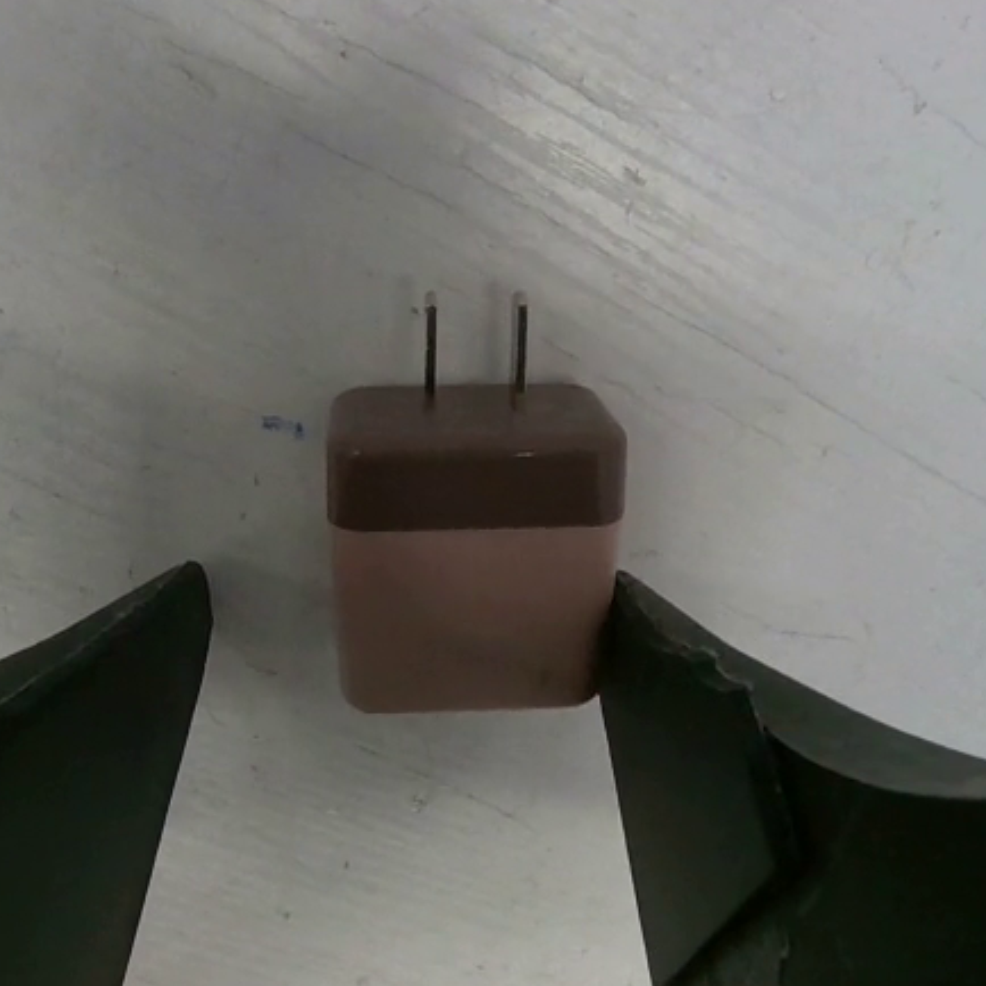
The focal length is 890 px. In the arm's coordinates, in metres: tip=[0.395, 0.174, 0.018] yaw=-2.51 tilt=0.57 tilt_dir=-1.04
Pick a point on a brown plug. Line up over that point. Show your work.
Brown plug: at (473, 505)
Spot straight below the gripper: (399, 589)
Error right in the picture ≈ 0.010 m
Error up in the picture ≈ 0.022 m
Picture right, in the arm's axes = (cos(yaw), sin(yaw)) = (cos(-2.51), sin(-2.51)) = (-0.807, -0.590)
Picture up, in the arm's axes = (-sin(yaw), cos(yaw)) = (0.590, -0.807)
Move = error right · picture right + error up · picture up = 0.010 · (-0.807, -0.590) + 0.022 · (0.590, -0.807) = (0.005, -0.024) m
Target = tip + move = (0.395, 0.174) + (0.005, -0.024) = (0.400, 0.150) m
Distance to move = √(0.005² + (-0.024)²) = 0.025 m
Lined up before moving (within 0.02 m)? 0.025 ≥ 0.02, so no
